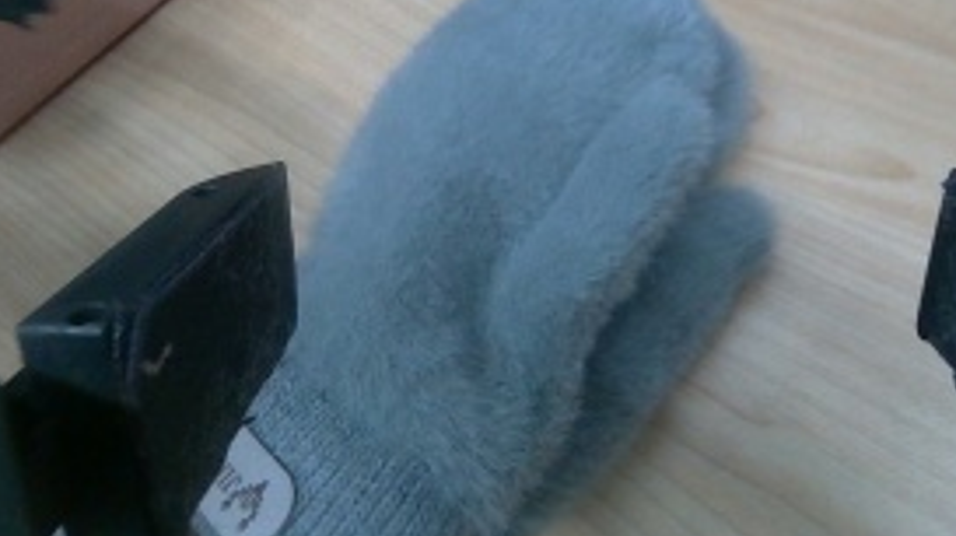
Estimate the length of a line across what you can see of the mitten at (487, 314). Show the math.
Physical span ~ 10.7 cm
Edge pixels: (319, 213), (649, 411)
Span in the image = sqrt((649 - 319)**2 + (411 - 213)**2) = 385 px
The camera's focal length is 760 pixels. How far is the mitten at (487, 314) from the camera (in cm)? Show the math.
Distance from the camera = focal length * physical span / span in the image = 760 * 10.7 / 385 = 21.1 cm
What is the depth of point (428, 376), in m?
0.189
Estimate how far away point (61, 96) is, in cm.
31.5
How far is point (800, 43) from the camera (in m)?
0.276
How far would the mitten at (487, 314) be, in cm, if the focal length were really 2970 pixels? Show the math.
Distance from the camera = focal length * physical span / span in the image = 2970 * 10.7 / 385 = 82.5 cm
